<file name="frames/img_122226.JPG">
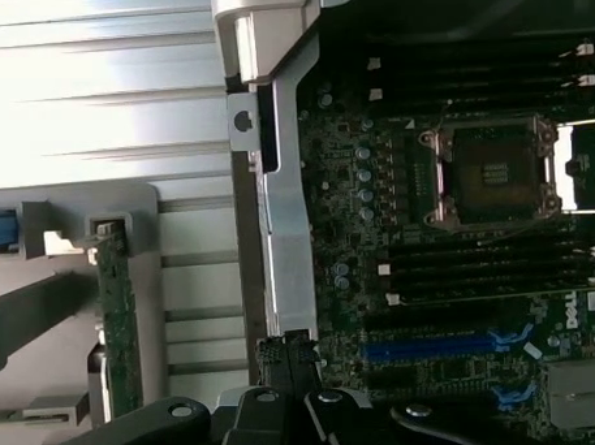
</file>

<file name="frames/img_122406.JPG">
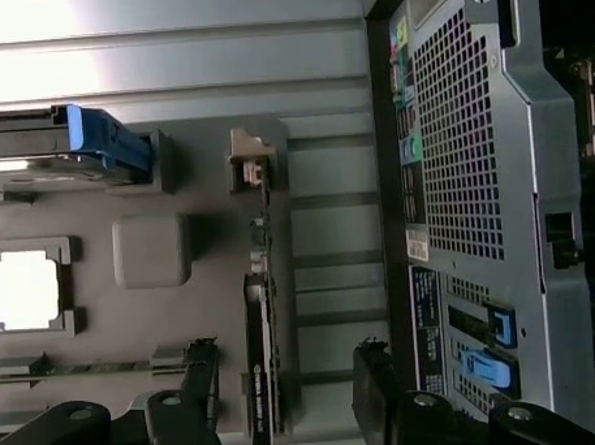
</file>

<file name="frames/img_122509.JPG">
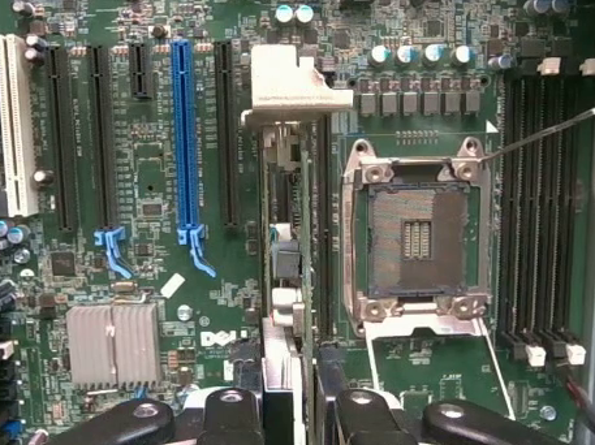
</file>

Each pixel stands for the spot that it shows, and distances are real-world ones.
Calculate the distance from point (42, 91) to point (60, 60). Just about 0.020 m.
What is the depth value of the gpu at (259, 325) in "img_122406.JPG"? About 0.268 m.
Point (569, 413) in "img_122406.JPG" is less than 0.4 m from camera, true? Yep
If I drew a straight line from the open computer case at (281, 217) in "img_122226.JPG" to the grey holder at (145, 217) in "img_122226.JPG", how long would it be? Around 0.181 m.
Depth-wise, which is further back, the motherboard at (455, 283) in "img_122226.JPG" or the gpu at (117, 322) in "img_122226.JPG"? I think the motherboard.
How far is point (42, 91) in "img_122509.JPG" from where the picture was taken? Estimated at 0.241 m.
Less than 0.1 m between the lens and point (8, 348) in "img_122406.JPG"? Nope
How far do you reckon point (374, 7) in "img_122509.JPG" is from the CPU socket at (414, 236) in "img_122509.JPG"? ~0.116 m
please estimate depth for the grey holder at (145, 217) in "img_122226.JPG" About 0.357 m.
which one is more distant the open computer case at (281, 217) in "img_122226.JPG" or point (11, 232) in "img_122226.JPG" The farther one is point (11, 232) in "img_122226.JPG".
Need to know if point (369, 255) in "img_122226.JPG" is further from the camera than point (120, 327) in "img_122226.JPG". Yep
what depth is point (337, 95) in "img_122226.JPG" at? 0.351 m, roughly.
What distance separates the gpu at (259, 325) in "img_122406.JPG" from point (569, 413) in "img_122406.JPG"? The distance is about 0.141 m.
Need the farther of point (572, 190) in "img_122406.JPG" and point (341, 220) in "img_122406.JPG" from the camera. The farther one is point (341, 220) in "img_122406.JPG".
